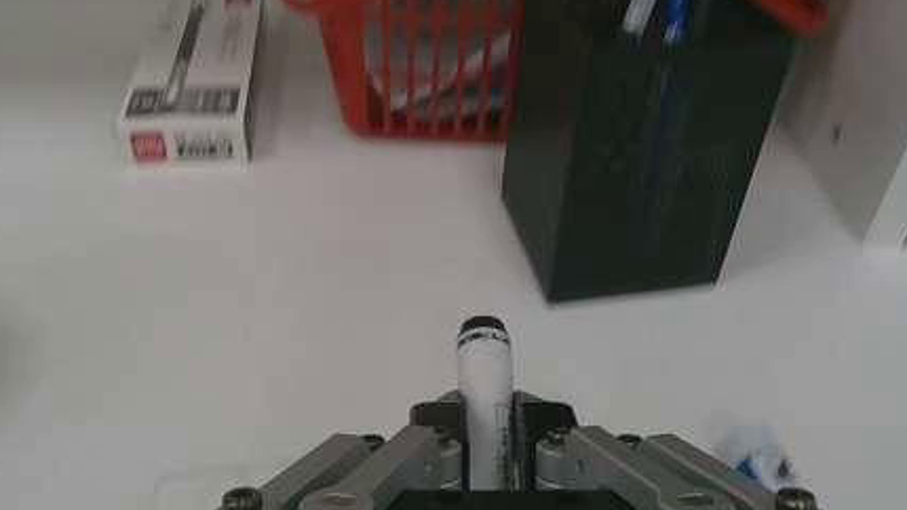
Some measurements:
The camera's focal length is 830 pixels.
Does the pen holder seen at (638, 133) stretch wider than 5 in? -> No
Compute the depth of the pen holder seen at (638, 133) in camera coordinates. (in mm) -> 273 mm
